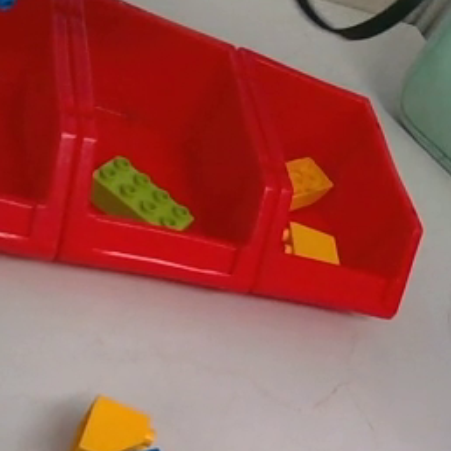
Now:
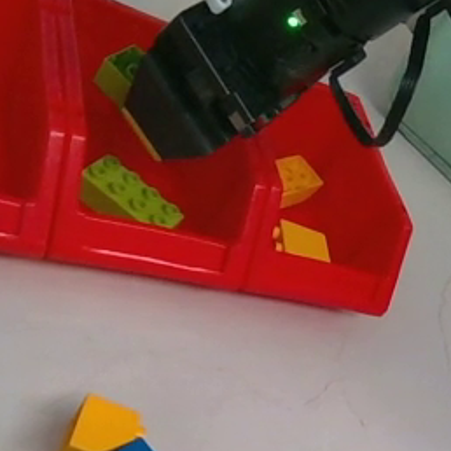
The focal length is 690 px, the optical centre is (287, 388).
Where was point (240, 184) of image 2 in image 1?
[250, 186]
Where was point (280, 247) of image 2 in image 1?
[289, 249]
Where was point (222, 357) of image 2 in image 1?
[231, 359]
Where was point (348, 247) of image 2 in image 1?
[358, 249]
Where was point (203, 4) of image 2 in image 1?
moved
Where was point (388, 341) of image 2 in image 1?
[398, 344]
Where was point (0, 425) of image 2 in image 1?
[10, 427]
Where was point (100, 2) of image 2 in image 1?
[112, 4]
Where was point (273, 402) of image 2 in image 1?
[282, 405]
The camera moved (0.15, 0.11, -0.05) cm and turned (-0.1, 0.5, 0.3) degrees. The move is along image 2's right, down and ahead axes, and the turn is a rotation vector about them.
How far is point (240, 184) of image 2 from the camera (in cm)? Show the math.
Same point in image 1: (250, 186)
Lens distortion: small
Without the rotation = (250, 186) rotated by (0.1, -0.5, -0.3) degrees = (243, 185)
Parallax in x = 243 - 240 = 3 px, too small to triangulate
Estimated depth: about 42.8 cm
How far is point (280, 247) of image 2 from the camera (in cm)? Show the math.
Same point in image 1: (289, 249)
Lens distortion: small
Without the rotation = (289, 249) rotated by (0.1, -0.5, -0.3) degrees = (282, 248)
Parallax in x = 282 - 280 = 2 px, too small to triangulate
Estimated depth: about 46.9 cm
